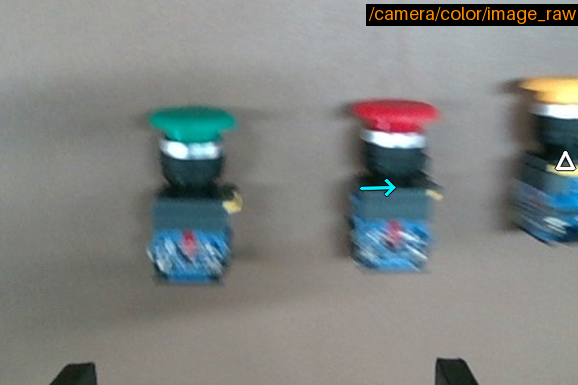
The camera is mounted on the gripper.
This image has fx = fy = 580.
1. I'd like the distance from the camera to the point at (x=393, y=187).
~10.3 inches
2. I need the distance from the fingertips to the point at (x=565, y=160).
~6.9 inches
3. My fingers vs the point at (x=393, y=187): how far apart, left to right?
2.1 inches right
